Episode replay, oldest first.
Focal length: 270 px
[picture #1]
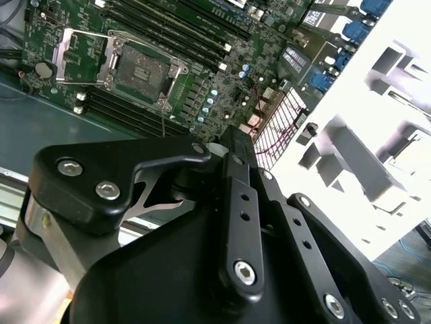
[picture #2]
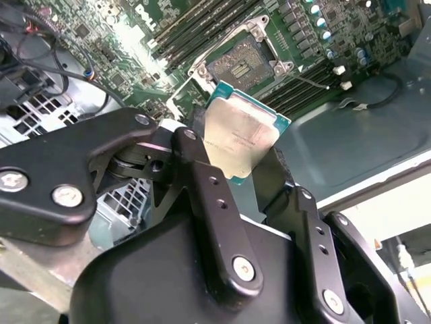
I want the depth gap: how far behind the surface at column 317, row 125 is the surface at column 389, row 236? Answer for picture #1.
The surface at column 389, row 236 is 297 millimetres farther back.

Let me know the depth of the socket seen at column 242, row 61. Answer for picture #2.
Depth: 292 millimetres.

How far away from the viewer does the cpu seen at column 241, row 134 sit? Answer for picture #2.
The cpu seen at column 241, row 134 sits about 148 millimetres away.

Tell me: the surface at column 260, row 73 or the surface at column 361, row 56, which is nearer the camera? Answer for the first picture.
Pretty sure it's the surface at column 361, row 56.

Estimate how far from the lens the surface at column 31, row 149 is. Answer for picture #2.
Looks like 69 millimetres.

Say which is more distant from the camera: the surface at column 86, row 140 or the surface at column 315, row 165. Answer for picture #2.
The surface at column 315, row 165.

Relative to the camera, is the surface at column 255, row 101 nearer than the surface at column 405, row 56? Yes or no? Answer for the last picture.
Yes

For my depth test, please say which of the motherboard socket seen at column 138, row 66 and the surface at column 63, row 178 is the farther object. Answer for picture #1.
I'd go with the motherboard socket seen at column 138, row 66.

